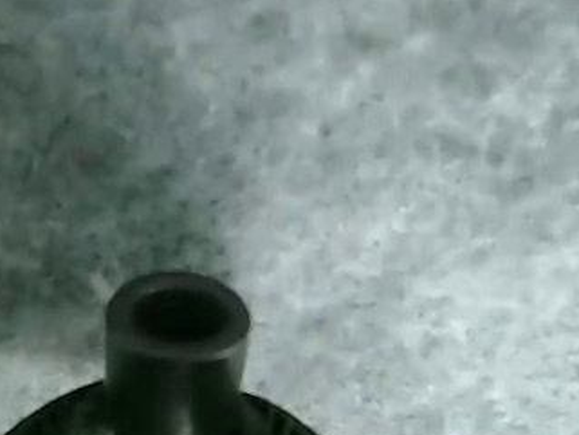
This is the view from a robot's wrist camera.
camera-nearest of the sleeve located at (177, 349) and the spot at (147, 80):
The sleeve located at (177, 349)
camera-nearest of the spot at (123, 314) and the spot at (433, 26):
The spot at (123, 314)
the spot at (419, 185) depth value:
14 centimeters
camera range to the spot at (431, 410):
14 centimeters
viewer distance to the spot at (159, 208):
13 centimeters
